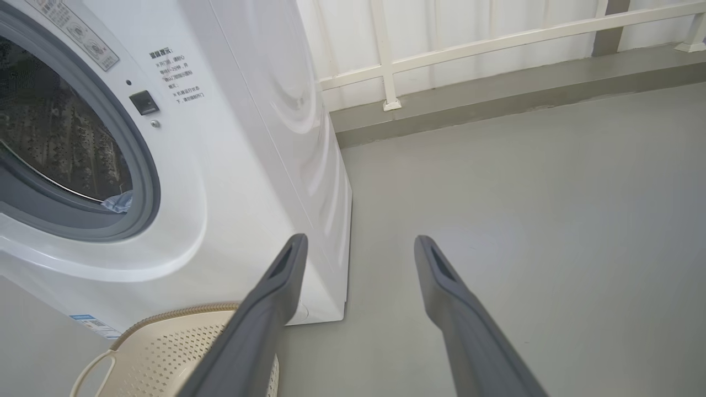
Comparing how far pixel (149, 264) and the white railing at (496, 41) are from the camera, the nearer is pixel (149, 264).
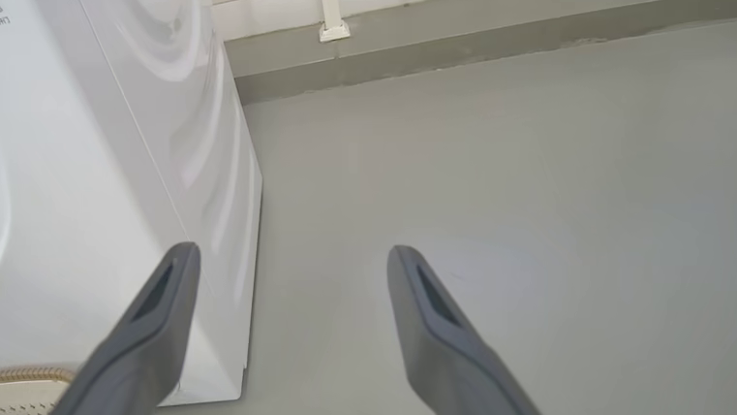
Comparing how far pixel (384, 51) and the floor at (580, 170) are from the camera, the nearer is the floor at (580, 170).
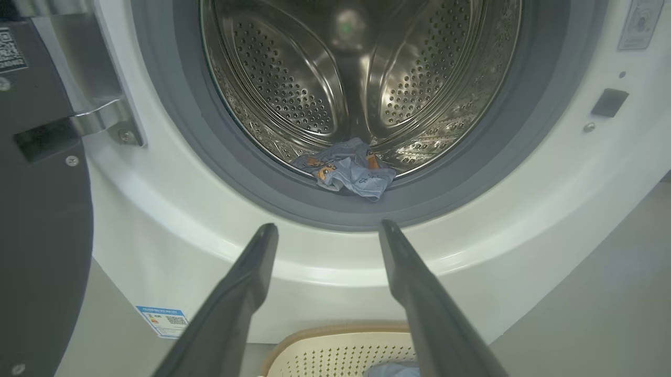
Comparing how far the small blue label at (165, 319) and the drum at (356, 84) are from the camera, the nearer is the small blue label.
